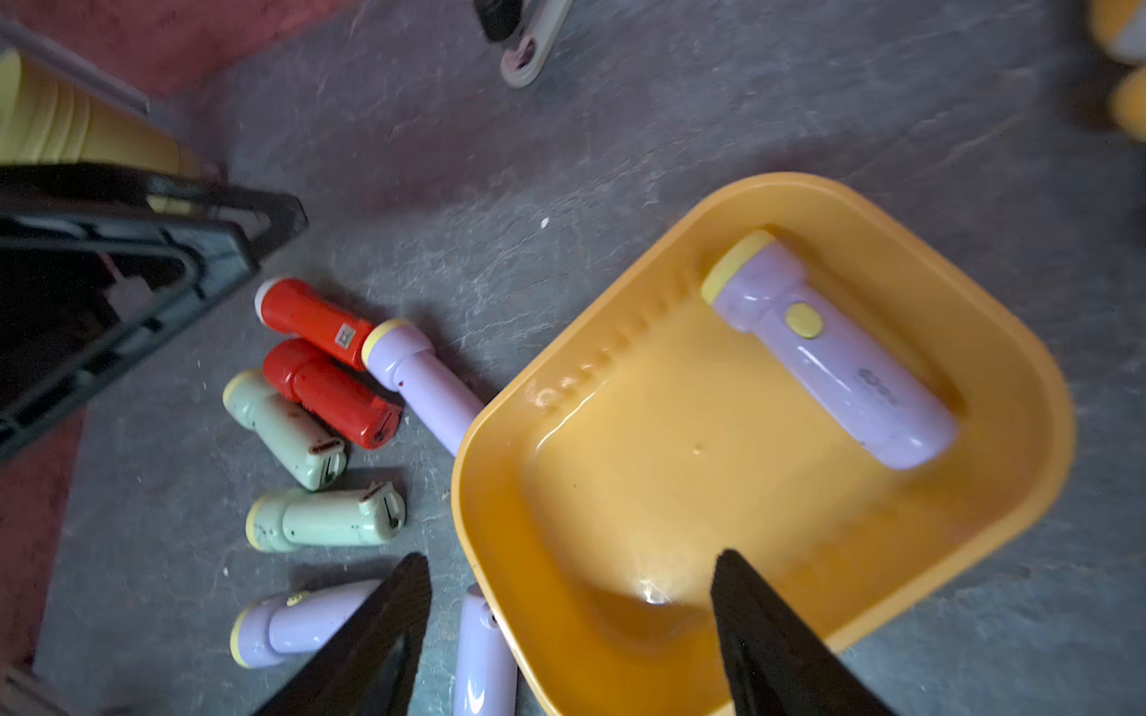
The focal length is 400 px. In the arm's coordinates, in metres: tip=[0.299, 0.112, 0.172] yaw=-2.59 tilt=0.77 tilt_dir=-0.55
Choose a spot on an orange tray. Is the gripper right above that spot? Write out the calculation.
Orange tray: pixel (654, 448)
Spot straight below the gripper: (675, 499)
Offset right in the image ≈ -0.012 m
Offset up in the image ≈ 0.027 m
Image right, in the arm's axes = (cos(yaw), sin(yaw)) = (cos(-2.59), sin(-2.59)) = (-0.852, -0.524)
Image up, in the arm's axes = (-sin(yaw), cos(yaw)) = (0.524, -0.852)
Move = offset right × image right + offset up × image up = -0.012 × (-0.852, -0.524) + 0.027 × (0.524, -0.852) = (0.024, -0.017) m
Target = tip + move = (0.299, 0.112) + (0.024, -0.017) = (0.323, 0.095) m
Distance to move = √(0.024² + (-0.017)²) = 0.029 m
Lined up (within 0.02 m)? 0.029 ≥ 0.02, so no
